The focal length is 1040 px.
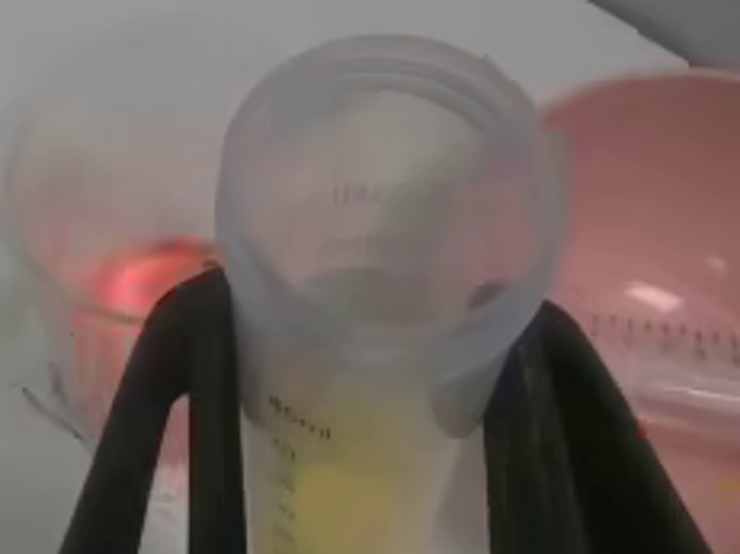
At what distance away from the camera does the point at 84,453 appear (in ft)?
0.983

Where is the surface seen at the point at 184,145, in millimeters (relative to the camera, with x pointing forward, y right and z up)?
(356, -64, 44)

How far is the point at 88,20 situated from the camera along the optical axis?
374mm

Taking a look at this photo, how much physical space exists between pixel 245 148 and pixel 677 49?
0.334 m

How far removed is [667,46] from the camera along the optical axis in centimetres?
41.0

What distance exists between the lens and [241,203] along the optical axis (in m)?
0.106

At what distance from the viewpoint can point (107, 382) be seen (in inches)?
12.02

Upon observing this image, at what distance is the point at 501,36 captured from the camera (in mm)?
400

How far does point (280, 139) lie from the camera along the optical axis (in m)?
0.111

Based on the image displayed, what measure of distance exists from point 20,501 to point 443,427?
21.0cm

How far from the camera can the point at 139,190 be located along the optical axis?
344 mm

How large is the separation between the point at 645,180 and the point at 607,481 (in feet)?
0.796

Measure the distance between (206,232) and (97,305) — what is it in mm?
46

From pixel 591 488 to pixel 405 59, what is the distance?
4.8 cm

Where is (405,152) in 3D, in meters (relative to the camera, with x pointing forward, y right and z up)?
(0.117, 0.004, 0.014)

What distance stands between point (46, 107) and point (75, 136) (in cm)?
1.6

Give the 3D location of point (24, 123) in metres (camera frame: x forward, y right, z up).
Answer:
(0.349, -0.118, 0.052)

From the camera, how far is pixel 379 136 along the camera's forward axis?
0.380ft
